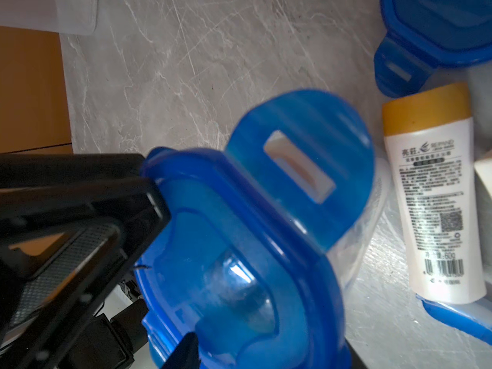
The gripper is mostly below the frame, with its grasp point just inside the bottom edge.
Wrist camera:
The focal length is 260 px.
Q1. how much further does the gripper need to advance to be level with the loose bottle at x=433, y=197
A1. About 0.07 meters.

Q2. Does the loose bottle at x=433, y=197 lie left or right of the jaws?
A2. Right.

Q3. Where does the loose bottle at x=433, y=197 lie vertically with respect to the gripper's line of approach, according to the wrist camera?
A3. Up by 0.02 meters.

